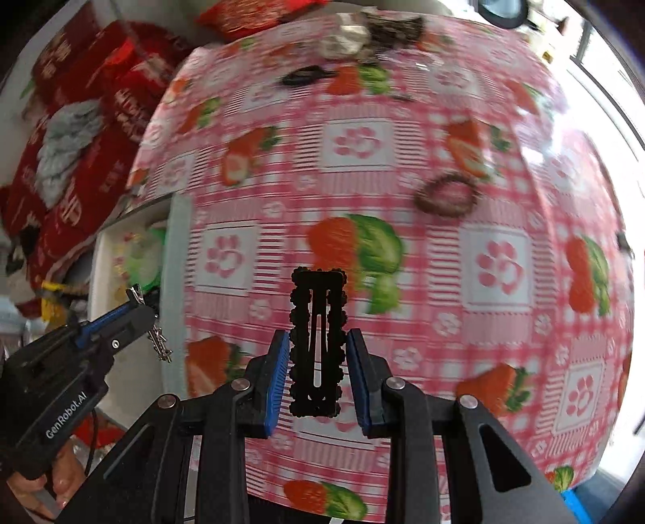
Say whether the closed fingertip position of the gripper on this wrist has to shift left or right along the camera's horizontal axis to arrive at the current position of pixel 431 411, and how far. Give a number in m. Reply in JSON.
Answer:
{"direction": "right", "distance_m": 0.036}

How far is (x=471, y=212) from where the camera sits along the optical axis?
0.18 meters

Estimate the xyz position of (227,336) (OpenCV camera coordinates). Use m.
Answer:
(-0.084, 0.058, 0.221)

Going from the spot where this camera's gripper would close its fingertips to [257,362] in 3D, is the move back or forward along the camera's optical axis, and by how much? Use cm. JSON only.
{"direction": "back", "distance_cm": 3.9}

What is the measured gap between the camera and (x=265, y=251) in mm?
225

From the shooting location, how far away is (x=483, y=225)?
17.4cm

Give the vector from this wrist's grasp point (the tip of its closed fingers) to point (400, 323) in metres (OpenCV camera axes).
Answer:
(0.064, 0.001, 0.052)

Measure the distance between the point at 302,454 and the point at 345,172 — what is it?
264 millimetres

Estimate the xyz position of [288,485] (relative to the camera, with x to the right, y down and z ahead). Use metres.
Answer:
(-0.027, 0.205, 0.175)

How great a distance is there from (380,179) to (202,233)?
0.640 feet

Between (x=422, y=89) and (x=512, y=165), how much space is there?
0.14 metres

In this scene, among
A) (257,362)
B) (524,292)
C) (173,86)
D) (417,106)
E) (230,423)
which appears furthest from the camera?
(173,86)

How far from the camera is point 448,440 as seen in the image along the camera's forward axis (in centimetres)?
5.7

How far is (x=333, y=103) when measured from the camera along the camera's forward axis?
0.791 feet

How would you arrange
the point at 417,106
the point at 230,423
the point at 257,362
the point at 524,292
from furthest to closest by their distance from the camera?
the point at 417,106 → the point at 524,292 → the point at 257,362 → the point at 230,423

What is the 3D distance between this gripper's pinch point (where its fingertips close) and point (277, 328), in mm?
87

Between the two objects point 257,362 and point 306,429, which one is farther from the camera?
point 306,429

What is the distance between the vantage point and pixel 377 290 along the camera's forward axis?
0.627 feet

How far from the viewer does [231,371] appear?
213mm

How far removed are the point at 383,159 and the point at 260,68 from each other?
0.30m

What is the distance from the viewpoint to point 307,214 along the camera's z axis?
8.69 inches

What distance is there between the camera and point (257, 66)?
30.9cm

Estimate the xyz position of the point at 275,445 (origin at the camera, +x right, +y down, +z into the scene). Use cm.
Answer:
(-3.8, 15.9, 18.9)

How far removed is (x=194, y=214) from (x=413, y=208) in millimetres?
237

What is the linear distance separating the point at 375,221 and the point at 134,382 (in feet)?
1.16

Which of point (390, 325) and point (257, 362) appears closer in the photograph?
point (257, 362)

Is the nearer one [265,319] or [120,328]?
[120,328]
